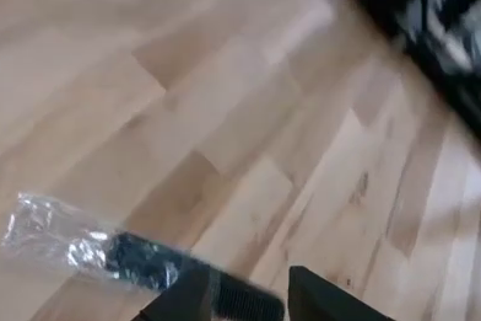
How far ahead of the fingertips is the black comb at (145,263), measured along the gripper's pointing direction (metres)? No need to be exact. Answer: Something like 0.12 metres.
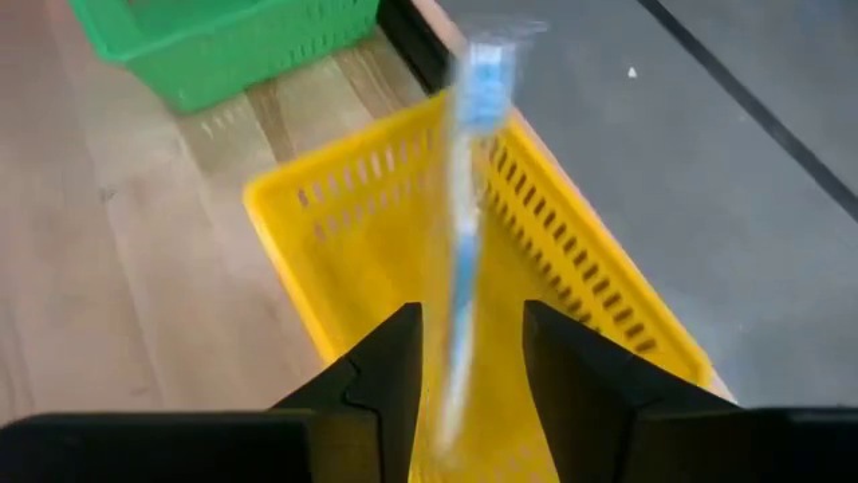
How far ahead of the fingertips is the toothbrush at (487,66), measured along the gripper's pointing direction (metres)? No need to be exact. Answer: Something like 0.09 metres.
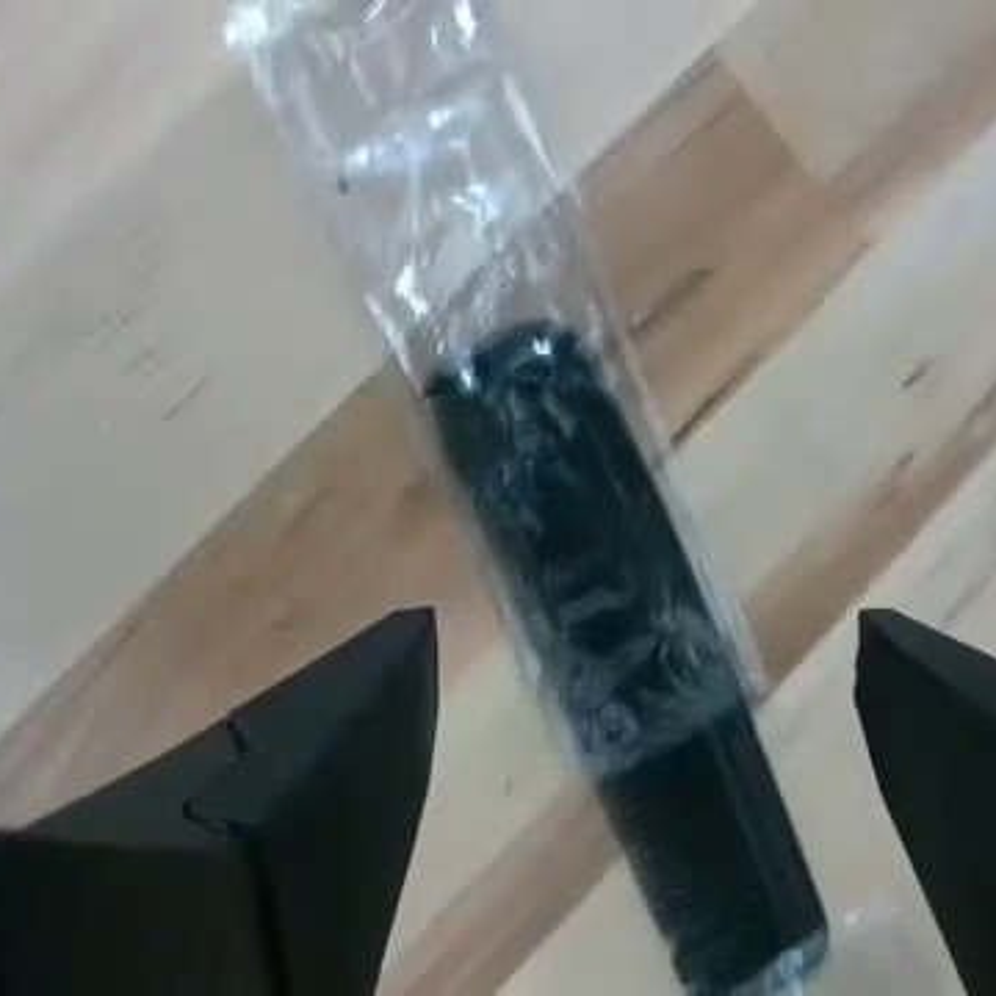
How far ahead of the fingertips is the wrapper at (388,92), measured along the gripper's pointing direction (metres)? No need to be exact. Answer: Something like 0.05 metres.
